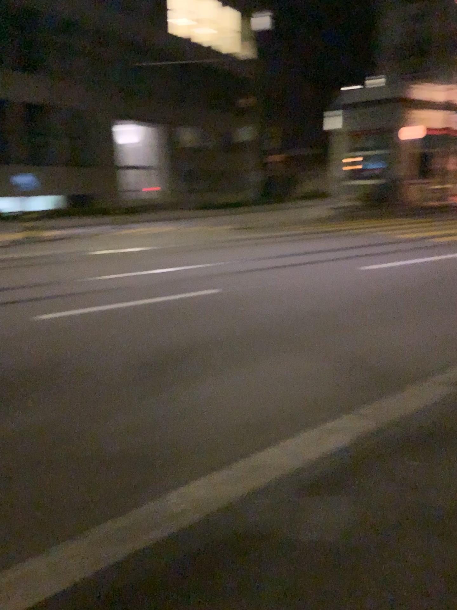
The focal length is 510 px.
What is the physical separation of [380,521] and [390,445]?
2.48ft

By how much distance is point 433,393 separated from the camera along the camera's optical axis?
3750 mm

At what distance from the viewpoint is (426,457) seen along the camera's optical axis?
292 centimetres

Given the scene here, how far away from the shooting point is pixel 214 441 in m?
3.45

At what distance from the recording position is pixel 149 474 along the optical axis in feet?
10.0

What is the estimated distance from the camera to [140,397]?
416 centimetres

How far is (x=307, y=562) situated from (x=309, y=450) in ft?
3.15

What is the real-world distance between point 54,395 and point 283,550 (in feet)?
8.39

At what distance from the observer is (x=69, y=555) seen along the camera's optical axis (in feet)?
7.56

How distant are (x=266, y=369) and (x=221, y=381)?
0.45 m

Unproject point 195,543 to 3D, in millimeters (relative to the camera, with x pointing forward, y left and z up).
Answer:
(2314, 146, -1107)

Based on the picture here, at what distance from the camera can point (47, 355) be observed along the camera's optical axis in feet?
16.2

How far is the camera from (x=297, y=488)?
8.90 feet

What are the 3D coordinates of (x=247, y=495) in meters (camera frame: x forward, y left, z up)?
(2.68, -0.10, -1.03)

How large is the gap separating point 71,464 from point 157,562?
3.84 ft

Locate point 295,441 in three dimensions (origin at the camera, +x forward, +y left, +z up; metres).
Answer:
(3.26, -0.43, -0.91)

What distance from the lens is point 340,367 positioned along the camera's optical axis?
462 centimetres
